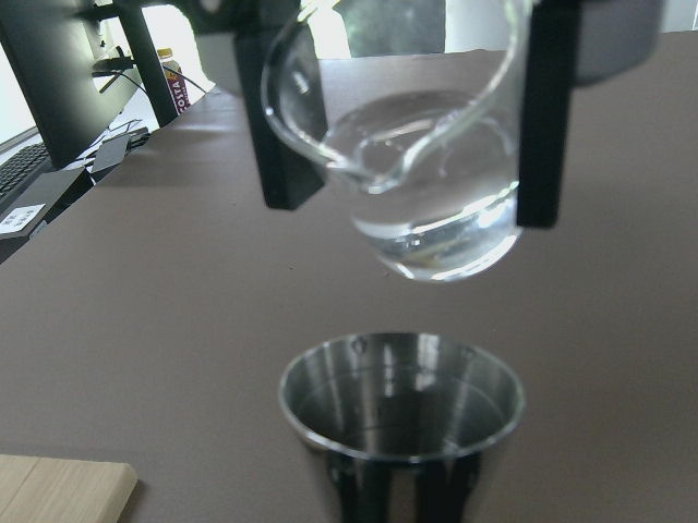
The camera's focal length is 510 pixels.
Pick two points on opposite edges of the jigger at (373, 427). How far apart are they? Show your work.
Real span ~ 4.0 cm
Opposite edges: (293, 427), (514, 427)
Span in the image = 514 - 293 = 221 px
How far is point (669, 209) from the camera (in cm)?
49.0
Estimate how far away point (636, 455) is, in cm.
29.2
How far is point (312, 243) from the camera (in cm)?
52.3
